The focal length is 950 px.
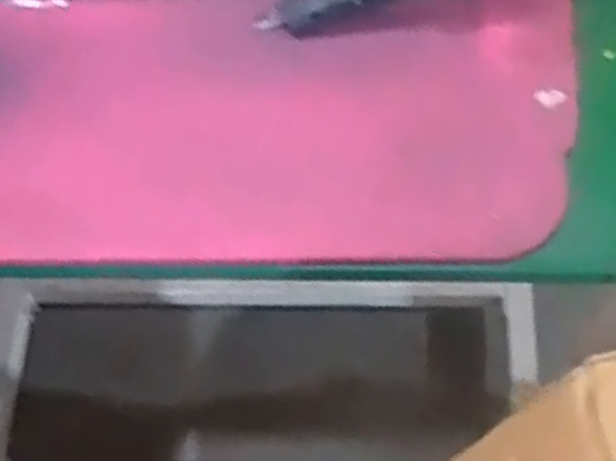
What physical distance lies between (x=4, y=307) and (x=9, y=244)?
0.74 meters

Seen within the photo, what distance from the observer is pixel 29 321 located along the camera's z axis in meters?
1.43

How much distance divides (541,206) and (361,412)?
806 mm

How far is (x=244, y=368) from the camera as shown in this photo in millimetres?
1430

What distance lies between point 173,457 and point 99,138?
2.564 feet

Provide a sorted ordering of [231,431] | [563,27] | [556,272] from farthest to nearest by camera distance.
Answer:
[231,431] → [563,27] → [556,272]

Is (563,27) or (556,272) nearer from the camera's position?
(556,272)

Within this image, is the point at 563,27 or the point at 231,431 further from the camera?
the point at 231,431

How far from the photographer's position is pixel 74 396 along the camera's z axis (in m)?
1.42

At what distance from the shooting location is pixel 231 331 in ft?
4.70

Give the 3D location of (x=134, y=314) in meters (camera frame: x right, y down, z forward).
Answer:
(-0.252, 0.125, 1.422)

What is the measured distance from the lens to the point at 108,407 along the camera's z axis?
141.4 cm

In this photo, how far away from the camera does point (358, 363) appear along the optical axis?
56.40 inches

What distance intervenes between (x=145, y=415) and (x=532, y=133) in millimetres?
892

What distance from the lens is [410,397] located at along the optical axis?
1.43m

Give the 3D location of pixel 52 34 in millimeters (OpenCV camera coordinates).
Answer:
(-190, -146, 755)

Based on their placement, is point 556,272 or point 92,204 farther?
point 92,204

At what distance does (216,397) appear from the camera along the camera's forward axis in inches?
56.27

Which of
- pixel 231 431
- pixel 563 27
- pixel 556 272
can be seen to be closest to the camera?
pixel 556 272

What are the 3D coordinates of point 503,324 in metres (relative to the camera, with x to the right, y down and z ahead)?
(0.293, 0.141, 1.402)

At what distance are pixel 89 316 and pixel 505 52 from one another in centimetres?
87.9

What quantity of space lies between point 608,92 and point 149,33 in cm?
35.8

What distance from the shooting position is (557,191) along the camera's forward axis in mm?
691
